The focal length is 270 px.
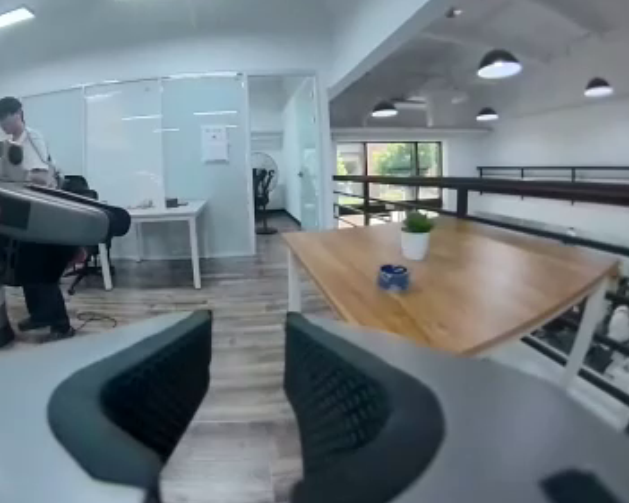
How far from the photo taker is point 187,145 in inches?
112.51

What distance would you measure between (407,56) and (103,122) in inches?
222.61

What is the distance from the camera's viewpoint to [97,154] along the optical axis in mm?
2538

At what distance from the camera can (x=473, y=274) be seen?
83.0cm

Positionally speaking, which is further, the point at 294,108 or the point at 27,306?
the point at 294,108

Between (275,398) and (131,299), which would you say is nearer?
(275,398)

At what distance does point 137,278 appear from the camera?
254.6 cm

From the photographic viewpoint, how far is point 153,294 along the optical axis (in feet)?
7.338

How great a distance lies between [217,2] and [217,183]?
238.2cm

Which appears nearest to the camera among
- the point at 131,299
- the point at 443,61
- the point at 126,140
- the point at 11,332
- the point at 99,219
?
the point at 99,219

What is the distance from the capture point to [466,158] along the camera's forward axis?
6.954 metres

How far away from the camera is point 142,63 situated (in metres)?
2.346

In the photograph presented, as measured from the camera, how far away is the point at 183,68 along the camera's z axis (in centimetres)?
252.5

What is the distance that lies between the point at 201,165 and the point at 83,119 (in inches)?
68.98

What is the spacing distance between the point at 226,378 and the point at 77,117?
3.544 metres

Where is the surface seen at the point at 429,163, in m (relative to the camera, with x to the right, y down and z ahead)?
(3.210, -2.245, 7.163)

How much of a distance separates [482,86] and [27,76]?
30.031 ft

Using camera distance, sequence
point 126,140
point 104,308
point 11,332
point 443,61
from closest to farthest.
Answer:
1. point 11,332
2. point 104,308
3. point 126,140
4. point 443,61

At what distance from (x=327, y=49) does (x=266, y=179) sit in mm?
2739

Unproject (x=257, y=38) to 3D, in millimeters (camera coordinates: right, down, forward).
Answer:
(-604, -2630, 2650)

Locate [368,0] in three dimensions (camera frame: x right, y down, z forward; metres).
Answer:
(0.646, -2.243, 1.885)

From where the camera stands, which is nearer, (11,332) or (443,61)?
(11,332)

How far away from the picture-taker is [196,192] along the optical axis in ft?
10.021
